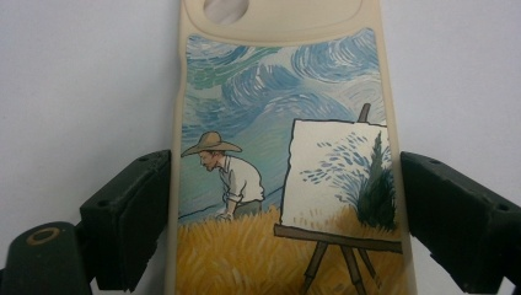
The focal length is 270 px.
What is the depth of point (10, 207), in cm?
10.0
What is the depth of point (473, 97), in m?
0.12
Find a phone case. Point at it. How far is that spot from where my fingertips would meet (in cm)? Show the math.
Where the fingertips would meet: pixel (283, 165), depth ≈ 11.4 cm
Phone case: pixel (288, 221), depth ≈ 7.9 cm
Forward = object depth − fingertip depth = 7.9 − 11.4 = -3.5 cm
Right of the fingertips ≈ -0.1 cm
Down from the fingertips ≈ 1.5 cm
Total distance = √(forward² + right² + down²) = √((-3.5)² + (-0.1)² + 1.5²) = 3.8 cm
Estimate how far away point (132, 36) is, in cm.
11.7
